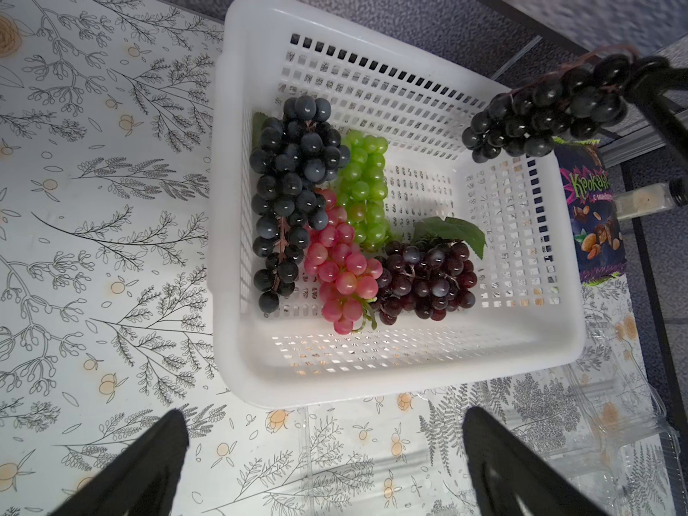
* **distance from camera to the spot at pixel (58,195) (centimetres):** 21
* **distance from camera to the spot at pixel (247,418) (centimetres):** 24
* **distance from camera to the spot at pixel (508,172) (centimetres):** 37
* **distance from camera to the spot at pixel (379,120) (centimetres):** 31
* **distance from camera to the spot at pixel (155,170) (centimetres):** 24
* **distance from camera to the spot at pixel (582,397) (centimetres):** 46
